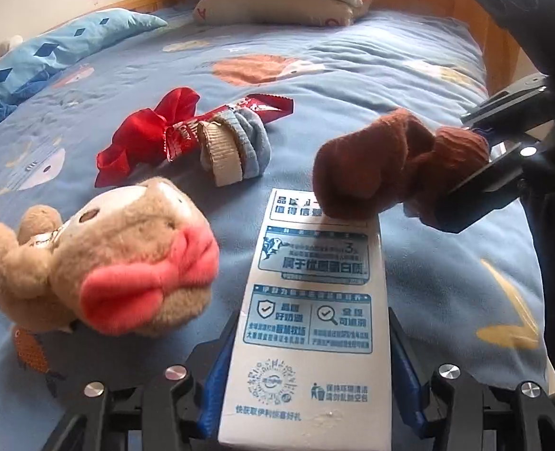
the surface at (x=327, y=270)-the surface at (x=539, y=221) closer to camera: The surface at (x=327, y=270)
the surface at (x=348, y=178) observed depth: 0.11 m
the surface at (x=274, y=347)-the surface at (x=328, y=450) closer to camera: The surface at (x=328, y=450)
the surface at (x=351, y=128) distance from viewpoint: 0.25 m
